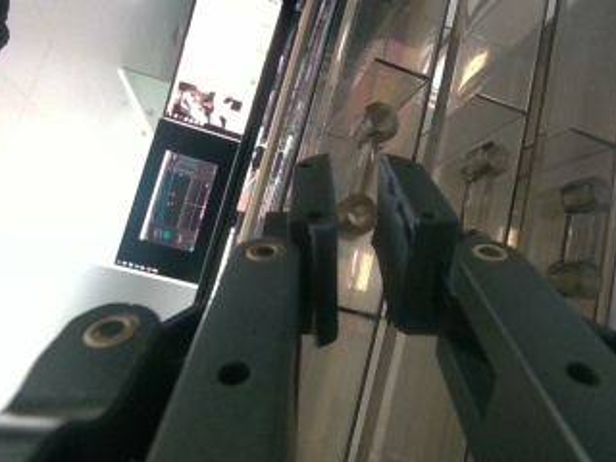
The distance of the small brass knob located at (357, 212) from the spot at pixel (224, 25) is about 1527 mm.
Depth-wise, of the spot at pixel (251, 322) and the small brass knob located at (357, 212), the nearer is the spot at pixel (251, 322).
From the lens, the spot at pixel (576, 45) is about 130 mm away.
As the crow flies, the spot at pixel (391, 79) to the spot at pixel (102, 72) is 3271 mm.
